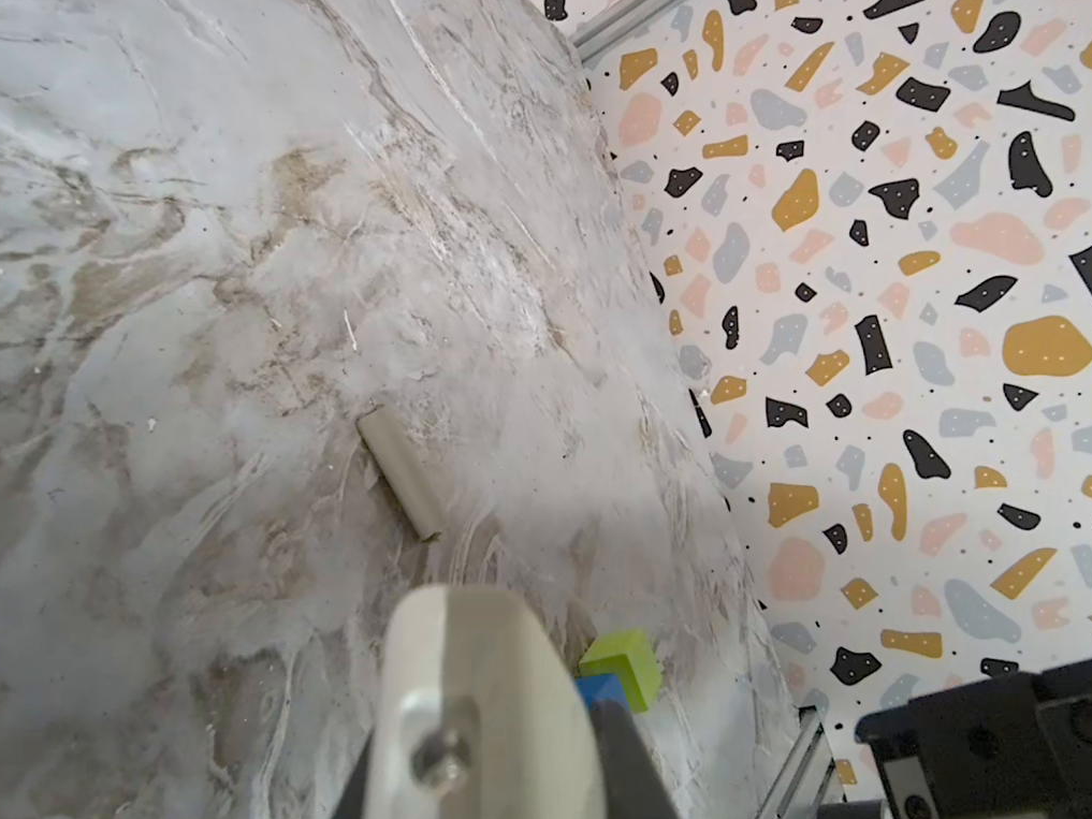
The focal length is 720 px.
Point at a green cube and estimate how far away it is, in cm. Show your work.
Pixel: (624, 653)
Endpoints: (593, 642), (660, 685)
Apparent span = √((660 − 593)² + (685 − 642)²) = 80 px
Physical span ≈ 4.1 cm
Distance from the camera = focal length × physical span ÷ apparent span = 720 × 4.1 ÷ 80 = 36.9 cm
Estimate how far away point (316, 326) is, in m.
0.312
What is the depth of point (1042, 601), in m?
0.635
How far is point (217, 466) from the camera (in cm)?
24.8
